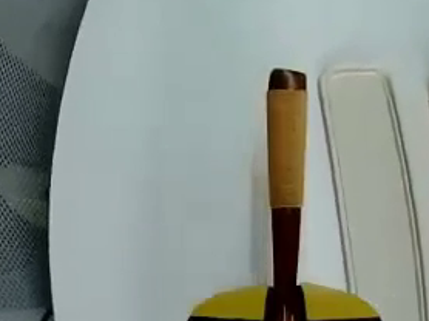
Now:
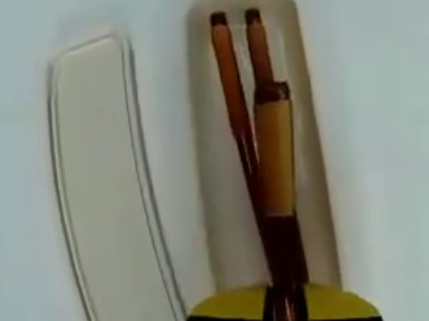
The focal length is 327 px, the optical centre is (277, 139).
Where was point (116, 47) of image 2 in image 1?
[377, 79]
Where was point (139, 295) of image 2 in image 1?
[395, 255]
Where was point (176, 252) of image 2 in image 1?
[422, 223]
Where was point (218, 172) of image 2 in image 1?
out of view
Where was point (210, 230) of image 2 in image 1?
out of view
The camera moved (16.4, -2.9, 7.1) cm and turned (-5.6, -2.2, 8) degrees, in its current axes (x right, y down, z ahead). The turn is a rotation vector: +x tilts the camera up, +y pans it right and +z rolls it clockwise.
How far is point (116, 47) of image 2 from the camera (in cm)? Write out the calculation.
Match in image 1: (377, 79)
Lens distortion: too large to triangulate
Depth by eye ≈ 15.7 cm
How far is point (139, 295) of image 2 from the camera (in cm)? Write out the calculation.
Match in image 1: (395, 255)
Lens distortion: too large to triangulate
Depth by eye ≈ 13.4 cm
